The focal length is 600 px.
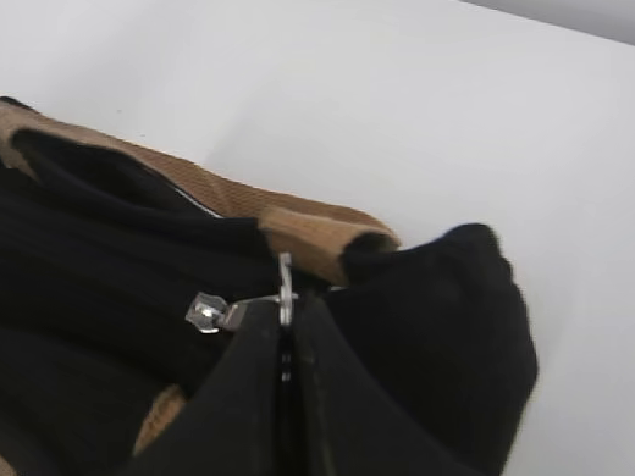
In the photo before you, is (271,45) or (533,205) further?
(271,45)

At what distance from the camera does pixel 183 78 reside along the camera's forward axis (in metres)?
0.414

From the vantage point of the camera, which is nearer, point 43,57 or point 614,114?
point 614,114

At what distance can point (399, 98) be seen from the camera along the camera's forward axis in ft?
1.212

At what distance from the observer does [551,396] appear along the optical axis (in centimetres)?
29.2

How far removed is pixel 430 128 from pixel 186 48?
7.41 inches

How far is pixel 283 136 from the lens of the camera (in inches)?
14.87

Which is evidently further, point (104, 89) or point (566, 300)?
point (104, 89)

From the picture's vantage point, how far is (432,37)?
1.249 feet

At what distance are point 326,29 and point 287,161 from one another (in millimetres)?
100

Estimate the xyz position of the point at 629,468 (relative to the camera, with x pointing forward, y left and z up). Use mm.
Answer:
(275, -138, -102)

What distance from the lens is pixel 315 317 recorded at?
0.107 meters

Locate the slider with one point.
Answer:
[206, 311]

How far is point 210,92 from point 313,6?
92mm

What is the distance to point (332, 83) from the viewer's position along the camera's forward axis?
38.4 cm

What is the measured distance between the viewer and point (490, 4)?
1.355ft

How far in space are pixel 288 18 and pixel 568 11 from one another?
0.596ft

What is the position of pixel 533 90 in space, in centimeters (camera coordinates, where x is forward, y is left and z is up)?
(35.2, -12.4, 8.5)
